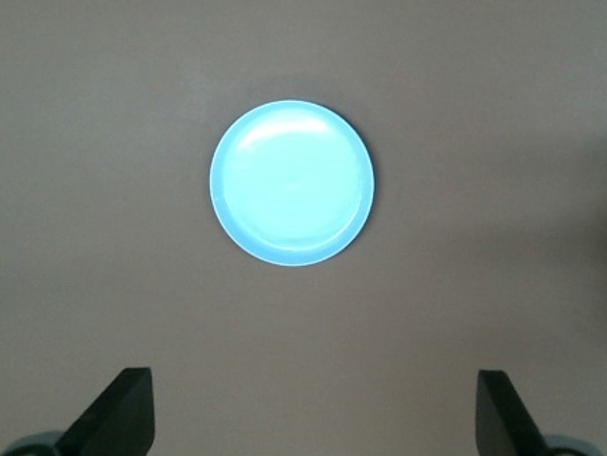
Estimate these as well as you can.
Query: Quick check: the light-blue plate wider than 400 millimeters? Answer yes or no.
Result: No
